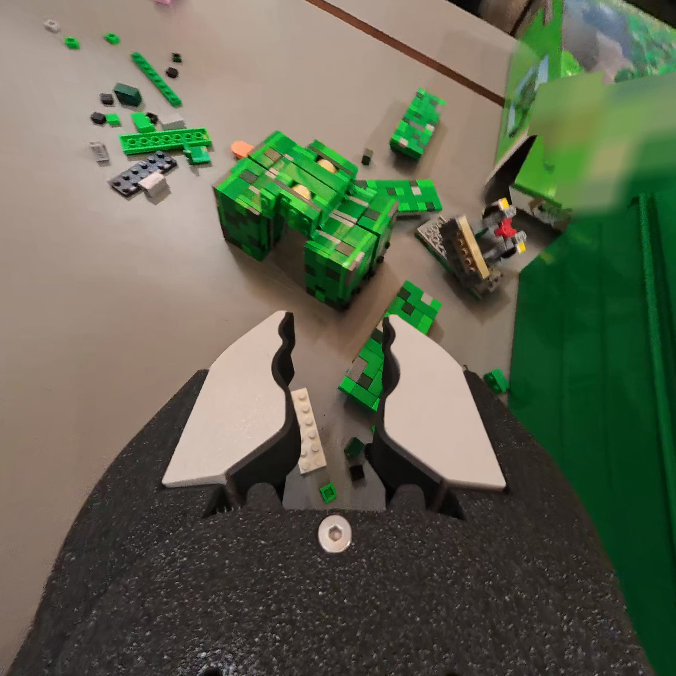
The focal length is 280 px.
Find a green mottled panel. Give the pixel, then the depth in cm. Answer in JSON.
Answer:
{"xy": [413, 311], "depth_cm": 20.4}

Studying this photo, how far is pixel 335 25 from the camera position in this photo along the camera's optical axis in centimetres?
33.2

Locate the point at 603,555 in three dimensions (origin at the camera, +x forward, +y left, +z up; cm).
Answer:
(5.1, -4.7, -3.9)

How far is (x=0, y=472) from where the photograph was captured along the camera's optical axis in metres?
0.141

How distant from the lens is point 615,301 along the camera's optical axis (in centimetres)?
15.1

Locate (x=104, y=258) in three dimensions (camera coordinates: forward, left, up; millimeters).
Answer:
(187, 154, 52)

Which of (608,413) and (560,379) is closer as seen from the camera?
(608,413)

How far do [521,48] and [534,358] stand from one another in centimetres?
42.8

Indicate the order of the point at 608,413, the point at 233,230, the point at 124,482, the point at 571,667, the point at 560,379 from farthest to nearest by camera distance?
the point at 233,230, the point at 560,379, the point at 608,413, the point at 124,482, the point at 571,667

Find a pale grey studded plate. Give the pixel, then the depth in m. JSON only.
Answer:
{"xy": [309, 431], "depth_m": 0.174}

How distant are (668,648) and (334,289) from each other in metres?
0.194

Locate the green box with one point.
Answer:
(585, 128)

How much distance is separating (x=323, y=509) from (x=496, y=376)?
150mm

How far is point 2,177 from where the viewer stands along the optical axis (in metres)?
0.191

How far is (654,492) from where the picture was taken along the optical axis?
0.348ft

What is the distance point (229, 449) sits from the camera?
6.7 centimetres

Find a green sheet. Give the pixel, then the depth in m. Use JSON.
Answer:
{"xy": [592, 365], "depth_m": 0.150}

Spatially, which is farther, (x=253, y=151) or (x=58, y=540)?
(x=253, y=151)

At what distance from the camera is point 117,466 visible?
6.3 centimetres

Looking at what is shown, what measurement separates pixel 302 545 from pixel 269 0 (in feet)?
1.650

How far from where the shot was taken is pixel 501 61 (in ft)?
1.264

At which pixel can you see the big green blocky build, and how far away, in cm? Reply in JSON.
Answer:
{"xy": [303, 212], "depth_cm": 15.5}
